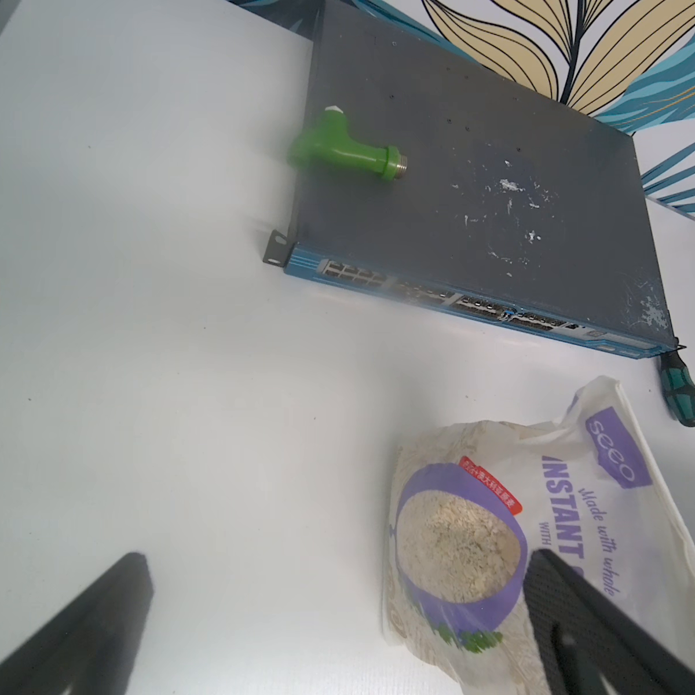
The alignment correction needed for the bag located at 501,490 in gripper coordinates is 0.09 m to the right and 0.07 m down.
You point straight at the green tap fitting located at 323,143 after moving 0.01 m to the left and 0.08 m up.
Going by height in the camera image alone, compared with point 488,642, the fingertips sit higher.
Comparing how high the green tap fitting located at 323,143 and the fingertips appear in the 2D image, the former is higher.
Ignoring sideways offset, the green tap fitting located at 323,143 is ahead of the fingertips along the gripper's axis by 0.30 m.
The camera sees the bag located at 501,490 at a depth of 0.21 m.
